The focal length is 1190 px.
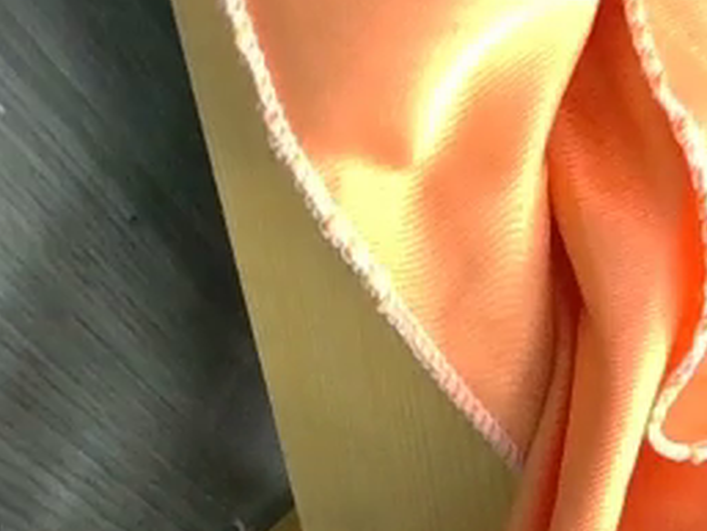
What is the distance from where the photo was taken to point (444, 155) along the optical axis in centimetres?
14.9

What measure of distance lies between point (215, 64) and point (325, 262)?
0.032 m

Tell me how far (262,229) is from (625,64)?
0.057 meters

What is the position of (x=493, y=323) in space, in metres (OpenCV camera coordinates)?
(0.018, 0.008, 0.162)

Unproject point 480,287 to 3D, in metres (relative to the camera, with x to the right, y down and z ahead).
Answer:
(0.016, 0.003, 0.159)

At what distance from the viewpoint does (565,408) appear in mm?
168

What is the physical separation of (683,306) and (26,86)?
0.383 feet

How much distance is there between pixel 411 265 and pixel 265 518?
15.6cm

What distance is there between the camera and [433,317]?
6.32 inches

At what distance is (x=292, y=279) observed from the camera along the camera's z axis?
0.178m

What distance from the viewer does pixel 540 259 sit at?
0.160m

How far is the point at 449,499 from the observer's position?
0.185 meters

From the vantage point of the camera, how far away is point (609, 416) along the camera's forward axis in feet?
0.505

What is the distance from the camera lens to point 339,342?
17.9 cm

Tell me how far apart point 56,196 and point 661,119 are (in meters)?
0.114

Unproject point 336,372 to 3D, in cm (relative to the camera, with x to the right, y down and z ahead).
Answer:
(-0.3, 1.7, 18.4)

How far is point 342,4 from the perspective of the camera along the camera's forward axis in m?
0.130
